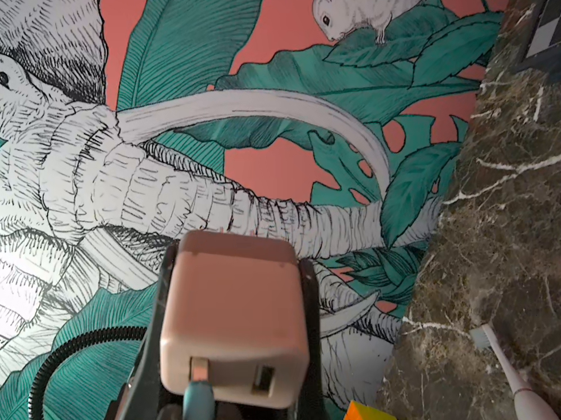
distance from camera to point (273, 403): 115 mm
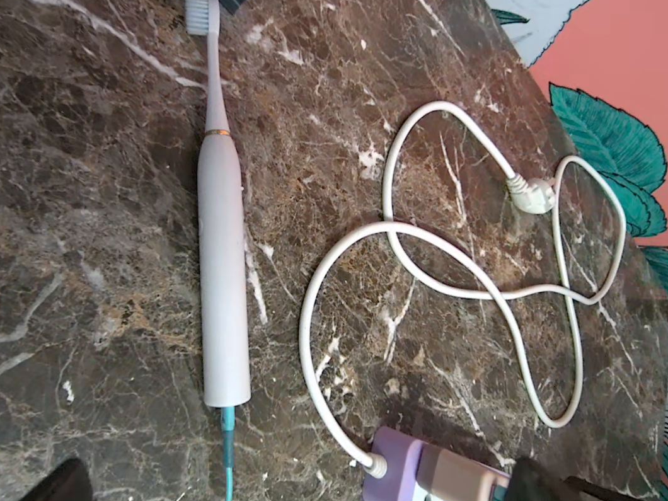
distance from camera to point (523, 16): 492 mm
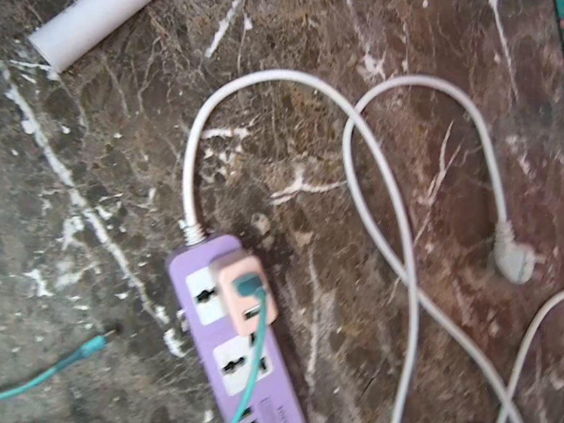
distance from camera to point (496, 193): 398 mm
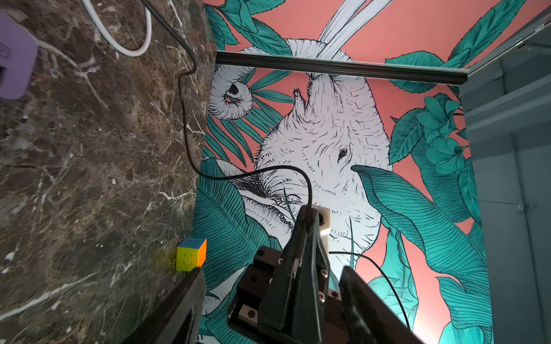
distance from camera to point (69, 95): 199 mm
